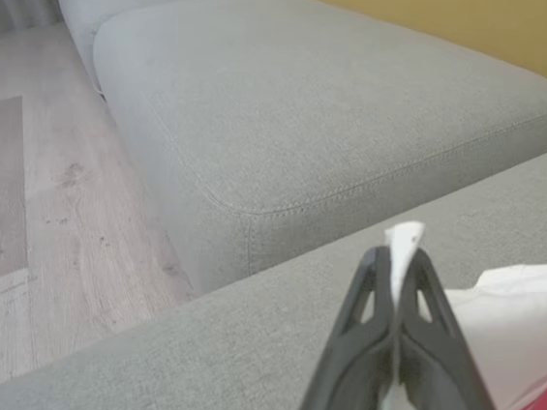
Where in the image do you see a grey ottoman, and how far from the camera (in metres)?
(318, 102), 0.614 metres

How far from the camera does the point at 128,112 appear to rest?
2.948 ft

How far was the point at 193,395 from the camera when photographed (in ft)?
0.87

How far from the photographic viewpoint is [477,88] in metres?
0.61

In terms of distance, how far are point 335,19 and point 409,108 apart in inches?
19.20

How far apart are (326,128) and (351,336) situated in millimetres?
497

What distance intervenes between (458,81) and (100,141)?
3.958 ft

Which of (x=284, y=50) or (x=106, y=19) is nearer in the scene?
(x=284, y=50)

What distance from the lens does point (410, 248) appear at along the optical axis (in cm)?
9.3

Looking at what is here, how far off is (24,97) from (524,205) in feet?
6.75

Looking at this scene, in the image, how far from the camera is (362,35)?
2.782 feet

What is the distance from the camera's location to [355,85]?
0.64 meters

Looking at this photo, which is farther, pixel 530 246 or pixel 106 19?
pixel 106 19

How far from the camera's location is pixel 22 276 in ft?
3.46

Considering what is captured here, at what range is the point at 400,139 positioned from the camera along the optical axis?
53.1cm

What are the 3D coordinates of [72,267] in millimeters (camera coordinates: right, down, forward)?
(-387, 125, 1045)

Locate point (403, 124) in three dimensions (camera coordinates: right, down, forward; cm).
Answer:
(15.3, -9.8, 55.1)

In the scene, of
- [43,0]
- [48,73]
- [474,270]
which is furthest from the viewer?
[43,0]
